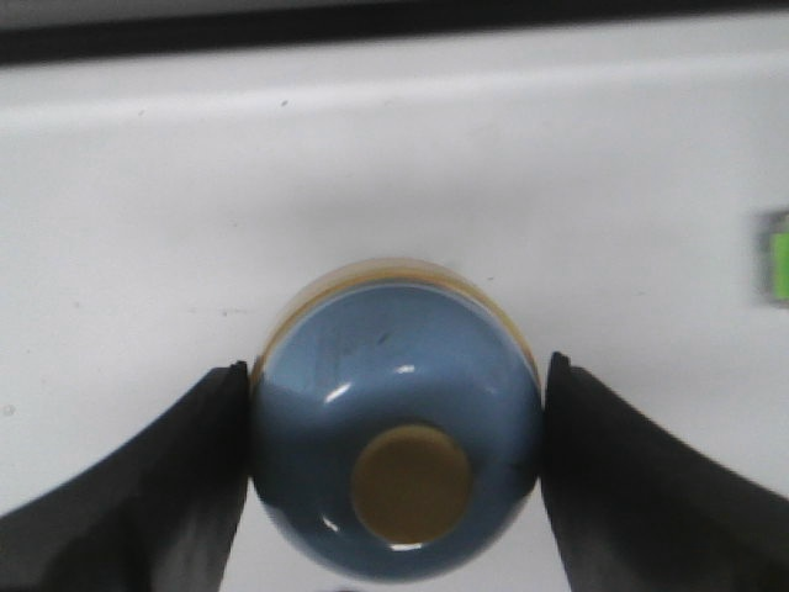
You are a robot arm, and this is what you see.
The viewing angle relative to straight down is 5 degrees.
